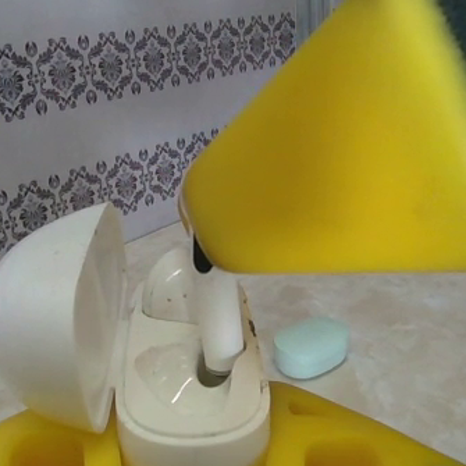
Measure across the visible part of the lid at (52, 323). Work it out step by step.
Actual size ≈ 2.9 cm
Edges: (39, 412), (68, 215)
Size in the image = √((68 - 39)² + (412 - 215)²) = 199 px
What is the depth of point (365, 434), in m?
0.073
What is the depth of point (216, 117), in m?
0.721
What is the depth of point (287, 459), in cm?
6.9
